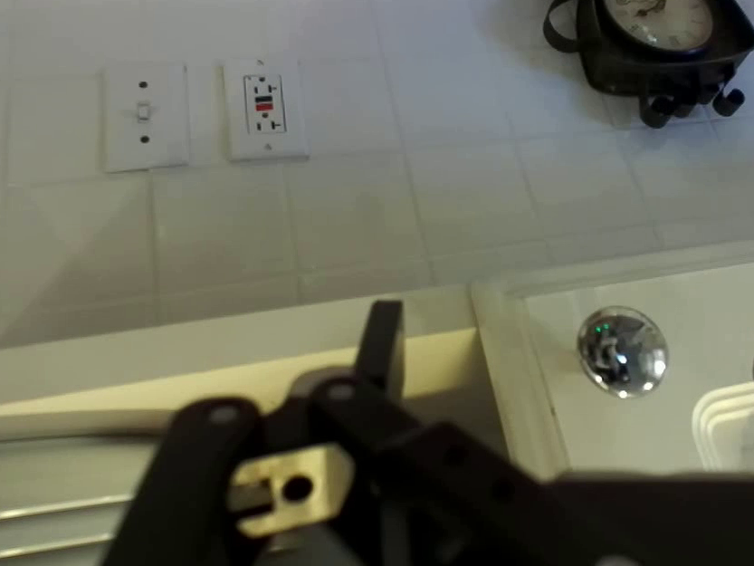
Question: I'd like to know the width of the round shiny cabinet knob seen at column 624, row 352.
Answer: Around 28 mm

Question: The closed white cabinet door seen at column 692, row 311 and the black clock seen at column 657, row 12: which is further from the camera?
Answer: The black clock

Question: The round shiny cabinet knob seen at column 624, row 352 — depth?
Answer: Around 213 mm

